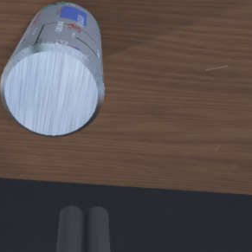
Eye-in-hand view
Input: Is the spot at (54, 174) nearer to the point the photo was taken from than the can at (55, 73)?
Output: no
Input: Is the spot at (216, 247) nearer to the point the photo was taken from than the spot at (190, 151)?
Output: no
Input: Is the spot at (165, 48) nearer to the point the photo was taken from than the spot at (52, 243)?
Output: yes
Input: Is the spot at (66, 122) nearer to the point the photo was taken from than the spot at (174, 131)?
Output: yes
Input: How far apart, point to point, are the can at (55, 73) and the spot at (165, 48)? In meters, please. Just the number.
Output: 0.154
